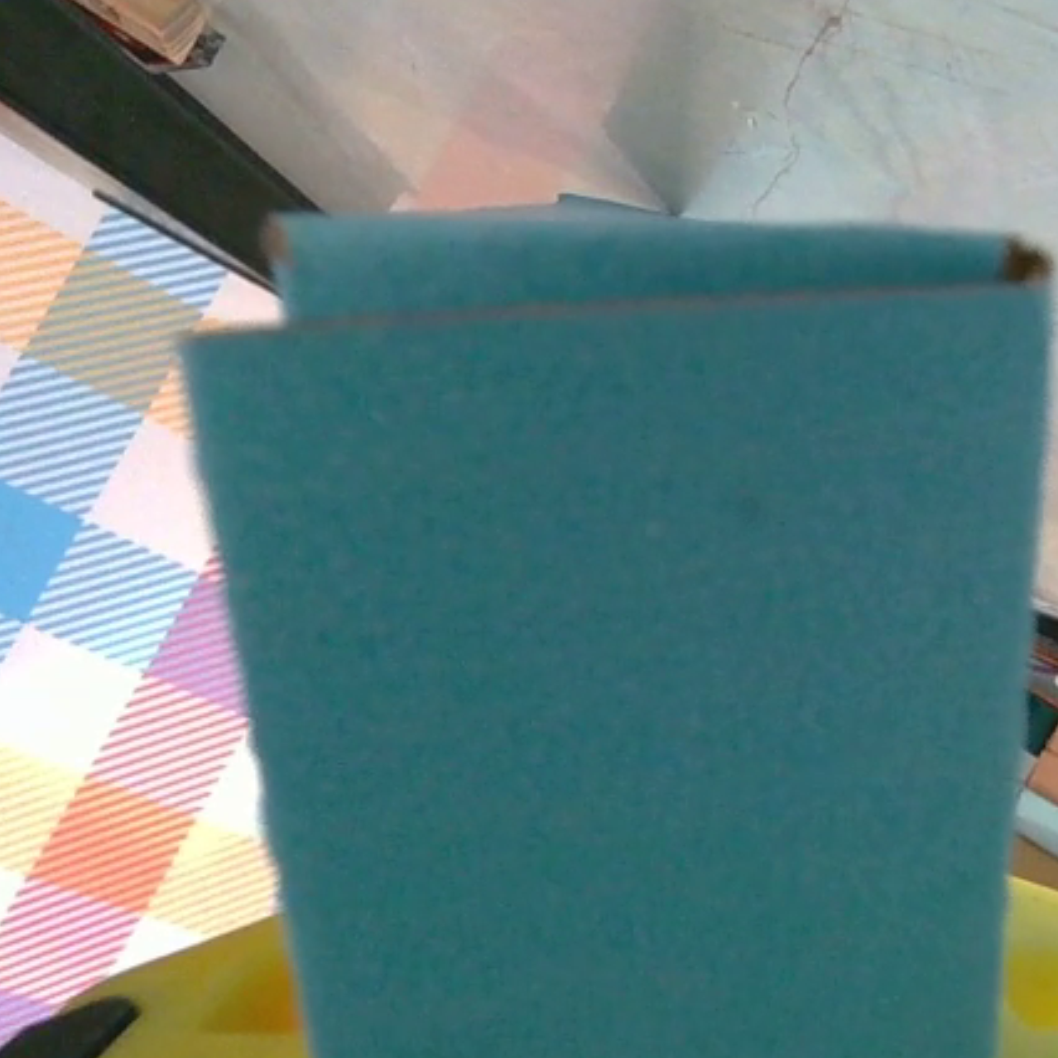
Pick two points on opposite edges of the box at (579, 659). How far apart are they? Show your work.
Actual size ~ 3.9 cm
Edge pixels: (242, 659), (1024, 659)
Size in the image = 1024 - 242 = 782 px
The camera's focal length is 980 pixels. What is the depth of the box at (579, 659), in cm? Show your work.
Depth = focal length * actual size / size in the image = 980 * 3.9 / 782 = 4.9 cm
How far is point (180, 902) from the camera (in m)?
0.764
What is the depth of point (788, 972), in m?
0.053
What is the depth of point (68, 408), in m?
0.699
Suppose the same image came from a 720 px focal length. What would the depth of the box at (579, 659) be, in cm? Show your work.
Depth = focal length * actual size / size in the image = 720 * 3.9 / 782 = 3.6 cm
